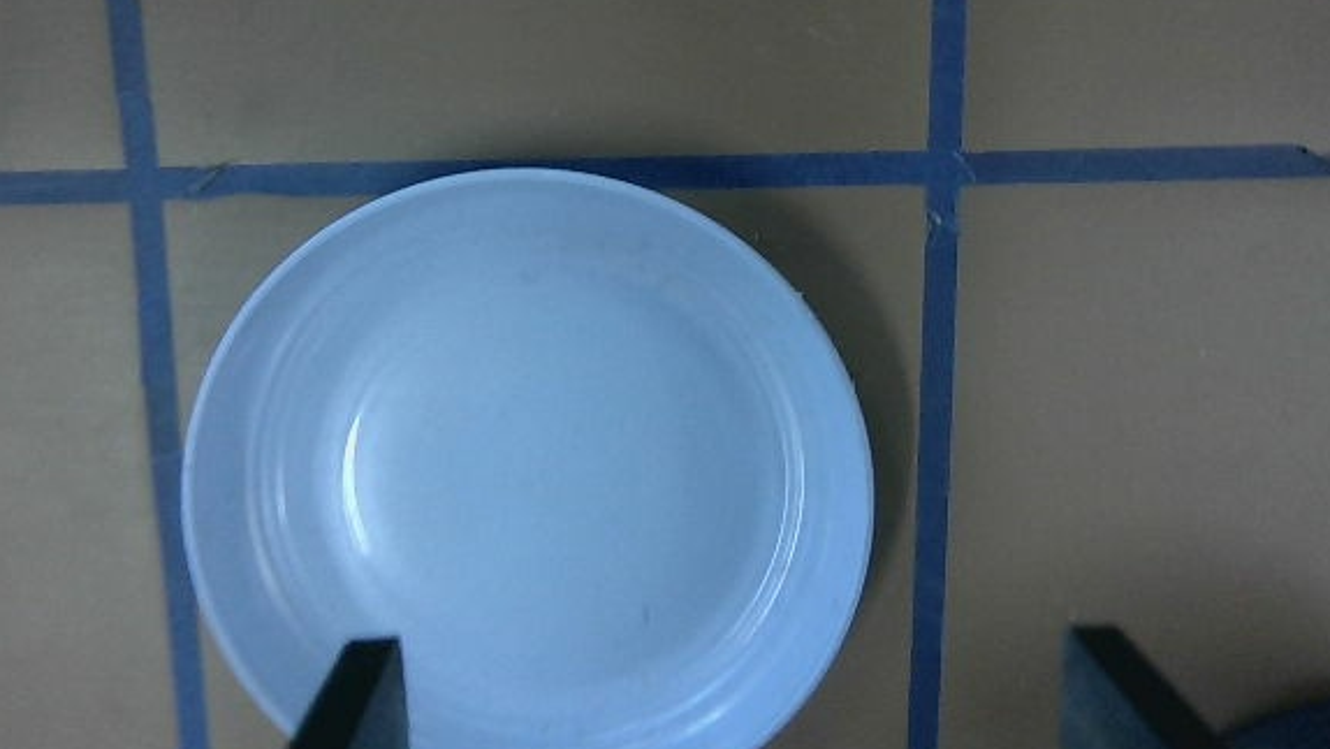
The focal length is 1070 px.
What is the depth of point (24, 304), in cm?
32.5
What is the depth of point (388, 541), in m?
0.33
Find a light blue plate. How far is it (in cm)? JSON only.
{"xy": [529, 488], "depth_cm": 32.9}
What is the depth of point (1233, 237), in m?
0.32
